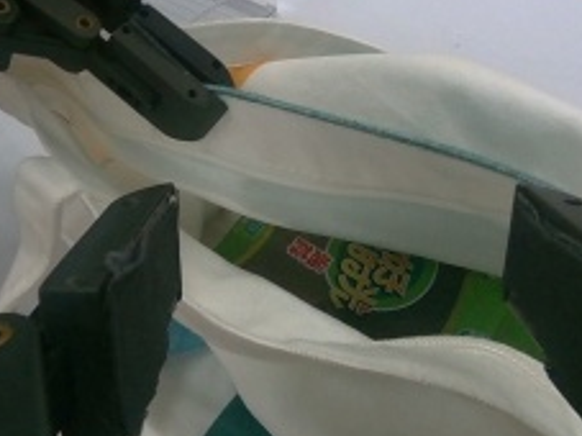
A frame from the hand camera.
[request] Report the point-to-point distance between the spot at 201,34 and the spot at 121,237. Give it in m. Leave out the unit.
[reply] 0.204
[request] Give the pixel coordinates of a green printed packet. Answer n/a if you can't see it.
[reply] 344,273
